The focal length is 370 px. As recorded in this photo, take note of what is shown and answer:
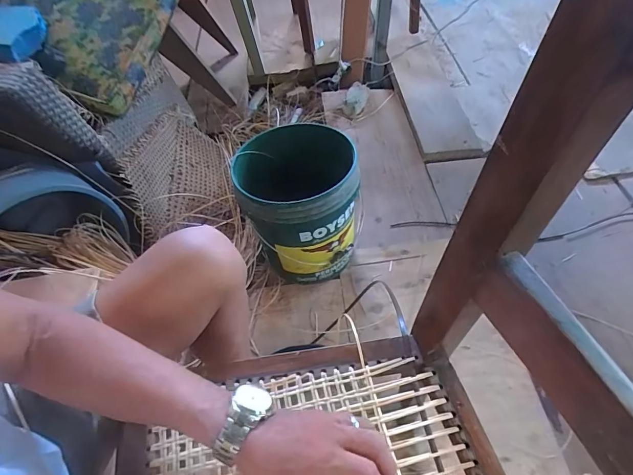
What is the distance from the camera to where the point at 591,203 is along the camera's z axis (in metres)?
1.14

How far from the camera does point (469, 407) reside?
1.380 ft

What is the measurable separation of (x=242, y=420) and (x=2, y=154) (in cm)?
86.3

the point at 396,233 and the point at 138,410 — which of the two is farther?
the point at 396,233

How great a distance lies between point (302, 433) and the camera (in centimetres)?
34.7

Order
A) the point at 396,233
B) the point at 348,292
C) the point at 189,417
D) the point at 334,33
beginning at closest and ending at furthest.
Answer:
1. the point at 189,417
2. the point at 348,292
3. the point at 396,233
4. the point at 334,33

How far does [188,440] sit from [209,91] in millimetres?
1467

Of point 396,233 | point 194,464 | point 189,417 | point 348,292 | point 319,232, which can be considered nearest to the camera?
point 189,417

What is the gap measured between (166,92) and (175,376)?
100.4 centimetres

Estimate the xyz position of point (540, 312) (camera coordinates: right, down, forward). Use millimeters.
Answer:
(153, 51, 256)

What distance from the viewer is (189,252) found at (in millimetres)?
458

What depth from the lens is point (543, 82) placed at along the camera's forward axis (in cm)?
21.3

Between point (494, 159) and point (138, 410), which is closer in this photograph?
point (494, 159)

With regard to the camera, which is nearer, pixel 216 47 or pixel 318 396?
pixel 318 396

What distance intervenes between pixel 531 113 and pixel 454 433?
13.43 inches

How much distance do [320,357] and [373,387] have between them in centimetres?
7.2

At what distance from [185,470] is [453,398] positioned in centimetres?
30.4

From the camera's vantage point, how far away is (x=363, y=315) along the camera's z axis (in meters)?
0.97

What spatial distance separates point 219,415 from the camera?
1.143 ft

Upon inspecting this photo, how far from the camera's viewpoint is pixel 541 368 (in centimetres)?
26.8

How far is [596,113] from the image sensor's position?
0.625ft

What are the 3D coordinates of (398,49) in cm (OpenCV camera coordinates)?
(37.4, -85.5, 170.2)

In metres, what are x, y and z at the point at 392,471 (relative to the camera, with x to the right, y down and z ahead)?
(0.073, 0.225, 0.360)
